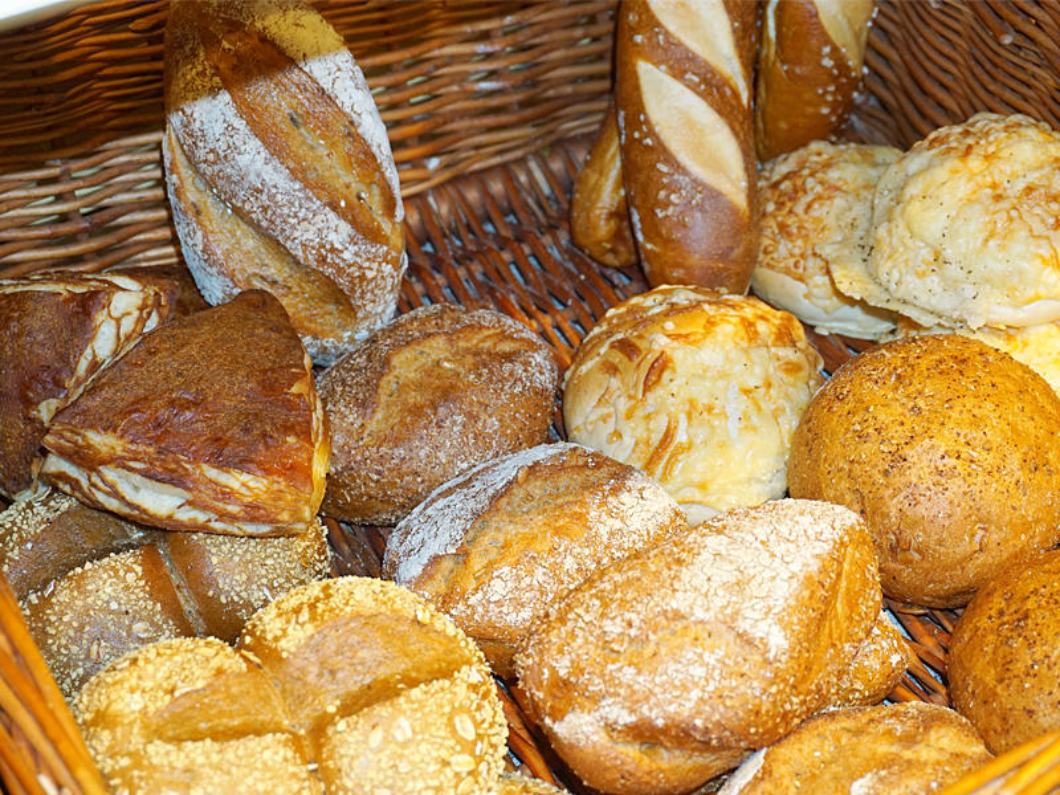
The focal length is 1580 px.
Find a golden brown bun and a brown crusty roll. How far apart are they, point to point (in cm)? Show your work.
Golden brown bun: pixel (941, 463), depth ≈ 50.6 cm
Brown crusty roll: pixel (524, 538), depth ≈ 51.2 cm
Gap across the image ≈ 13.6 cm
Depth gap = 51.2 - 50.6 = 0.6 cm
Straight-line distance = √(gap across the image² + depth gap²) = √(13.6² + 0.6²) = 13.6 cm
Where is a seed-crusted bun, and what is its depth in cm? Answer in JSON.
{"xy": [995, 227], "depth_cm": 55.9}
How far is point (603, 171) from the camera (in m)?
0.657
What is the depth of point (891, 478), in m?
0.509
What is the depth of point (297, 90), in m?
0.553
